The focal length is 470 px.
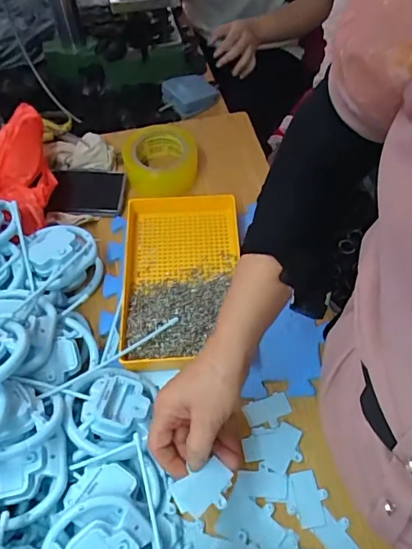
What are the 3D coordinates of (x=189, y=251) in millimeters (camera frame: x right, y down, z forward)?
(-22, -31, 651)

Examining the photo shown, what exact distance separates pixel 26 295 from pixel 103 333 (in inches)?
4.08

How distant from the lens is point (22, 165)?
2.234 feet

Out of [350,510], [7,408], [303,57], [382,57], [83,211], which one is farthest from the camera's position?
[303,57]

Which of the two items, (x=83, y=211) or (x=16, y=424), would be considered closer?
(x=16, y=424)

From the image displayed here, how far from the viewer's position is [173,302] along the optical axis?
58.8 centimetres

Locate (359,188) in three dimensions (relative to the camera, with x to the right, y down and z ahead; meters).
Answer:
(0.135, -0.076, 0.407)

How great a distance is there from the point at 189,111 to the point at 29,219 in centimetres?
39.7

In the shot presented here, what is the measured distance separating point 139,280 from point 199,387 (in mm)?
257

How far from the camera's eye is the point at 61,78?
931 mm

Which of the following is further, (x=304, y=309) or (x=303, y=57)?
(x=303, y=57)

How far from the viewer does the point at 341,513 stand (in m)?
0.471

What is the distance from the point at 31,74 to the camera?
3.129 feet

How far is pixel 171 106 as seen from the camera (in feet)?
2.970

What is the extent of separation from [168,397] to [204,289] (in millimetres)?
220

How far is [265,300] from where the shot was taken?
0.409m

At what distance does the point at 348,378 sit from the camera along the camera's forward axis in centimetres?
40.2

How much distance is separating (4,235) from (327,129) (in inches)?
16.03

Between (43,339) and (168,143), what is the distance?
39.6cm

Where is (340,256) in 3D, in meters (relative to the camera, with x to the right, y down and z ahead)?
(0.128, -0.018, 0.440)

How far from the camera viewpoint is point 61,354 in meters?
0.533

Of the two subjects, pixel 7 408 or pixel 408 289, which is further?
pixel 7 408

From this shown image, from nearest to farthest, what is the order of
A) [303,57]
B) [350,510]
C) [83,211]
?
[350,510] → [83,211] → [303,57]
